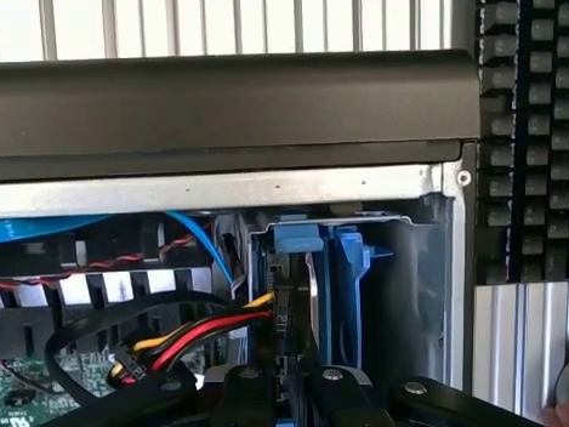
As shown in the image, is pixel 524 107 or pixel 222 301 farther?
pixel 524 107

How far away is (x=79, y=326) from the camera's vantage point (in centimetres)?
22.4

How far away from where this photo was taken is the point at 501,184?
0.31 m

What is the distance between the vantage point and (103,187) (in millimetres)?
145

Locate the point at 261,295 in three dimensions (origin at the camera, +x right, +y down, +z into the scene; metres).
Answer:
(-0.009, 0.031, 0.183)

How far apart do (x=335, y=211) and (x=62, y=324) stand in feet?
0.49

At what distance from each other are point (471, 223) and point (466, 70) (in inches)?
2.01

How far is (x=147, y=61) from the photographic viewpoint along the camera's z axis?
14.8cm

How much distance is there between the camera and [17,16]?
29.0 centimetres

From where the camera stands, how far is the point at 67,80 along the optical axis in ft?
0.46

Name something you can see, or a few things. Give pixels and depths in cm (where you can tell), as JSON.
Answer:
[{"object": "blue cable", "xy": [3, 237]}, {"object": "keyboard", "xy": [559, 95], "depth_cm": 31.8}, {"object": "disk", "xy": [290, 391]}, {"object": "blue carrier rail", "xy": [348, 277], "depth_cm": 20.4}]

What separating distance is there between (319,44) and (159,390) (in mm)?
274

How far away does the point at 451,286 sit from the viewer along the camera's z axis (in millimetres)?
172

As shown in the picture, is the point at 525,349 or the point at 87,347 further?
the point at 525,349

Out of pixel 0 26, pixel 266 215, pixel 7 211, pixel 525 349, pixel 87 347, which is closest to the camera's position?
pixel 7 211

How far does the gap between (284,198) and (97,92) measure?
0.07 m

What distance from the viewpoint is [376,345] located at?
0.782ft

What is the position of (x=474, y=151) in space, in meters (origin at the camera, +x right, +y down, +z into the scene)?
(0.063, -0.021, 0.163)
